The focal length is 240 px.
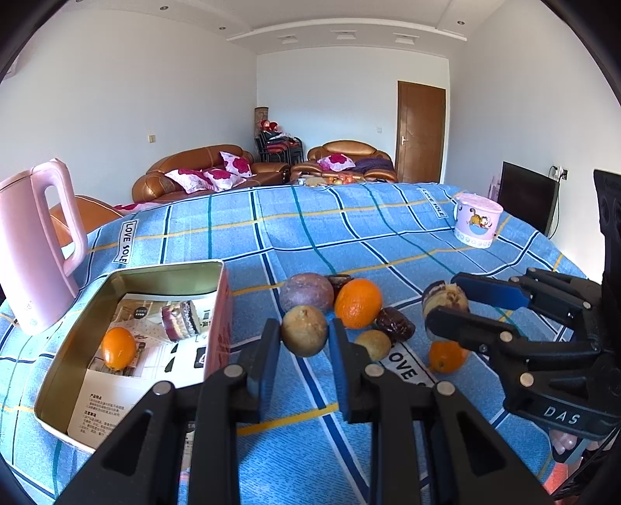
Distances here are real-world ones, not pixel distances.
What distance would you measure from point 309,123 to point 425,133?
207.5 centimetres

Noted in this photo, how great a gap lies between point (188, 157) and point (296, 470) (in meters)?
2.897

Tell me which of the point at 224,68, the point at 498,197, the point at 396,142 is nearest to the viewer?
the point at 498,197

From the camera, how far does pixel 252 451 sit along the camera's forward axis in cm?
11.4

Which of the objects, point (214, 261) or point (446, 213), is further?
point (446, 213)

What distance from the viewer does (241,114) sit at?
10.892 ft

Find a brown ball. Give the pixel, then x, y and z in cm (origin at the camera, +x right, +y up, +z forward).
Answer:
(304, 335), at (0.0, -3.3, 11.1)

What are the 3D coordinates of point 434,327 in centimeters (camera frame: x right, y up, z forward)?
(7.3, -3.5, 11.6)

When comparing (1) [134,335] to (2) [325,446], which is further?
(1) [134,335]

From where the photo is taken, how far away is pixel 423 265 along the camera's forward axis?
301 mm

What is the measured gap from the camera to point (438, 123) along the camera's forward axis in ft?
10.131

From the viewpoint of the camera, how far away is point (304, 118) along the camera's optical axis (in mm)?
3642

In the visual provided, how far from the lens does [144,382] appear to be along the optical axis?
5.81 inches

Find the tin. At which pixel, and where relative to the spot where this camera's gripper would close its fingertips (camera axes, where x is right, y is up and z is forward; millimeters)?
(217,311), offset (-66, -1, 43)

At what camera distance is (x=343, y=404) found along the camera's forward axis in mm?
72

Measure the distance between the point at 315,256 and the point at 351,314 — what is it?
0.464 feet

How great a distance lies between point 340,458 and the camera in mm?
109

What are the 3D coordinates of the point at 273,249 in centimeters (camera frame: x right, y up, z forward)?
(-4.2, 2.3, 33.2)

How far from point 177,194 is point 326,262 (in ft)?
6.705
